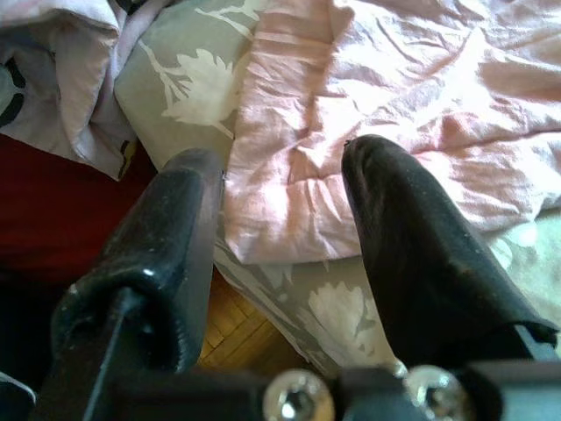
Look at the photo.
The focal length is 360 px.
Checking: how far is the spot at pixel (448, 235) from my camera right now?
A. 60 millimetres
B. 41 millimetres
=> A
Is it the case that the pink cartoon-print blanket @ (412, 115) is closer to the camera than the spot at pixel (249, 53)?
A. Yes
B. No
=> A
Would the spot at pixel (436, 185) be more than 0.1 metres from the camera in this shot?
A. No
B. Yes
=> A
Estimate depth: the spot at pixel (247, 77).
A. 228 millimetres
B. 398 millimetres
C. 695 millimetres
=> A
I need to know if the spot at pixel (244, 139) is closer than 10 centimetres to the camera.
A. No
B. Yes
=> A
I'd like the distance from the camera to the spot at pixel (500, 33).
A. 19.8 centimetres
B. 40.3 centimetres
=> A
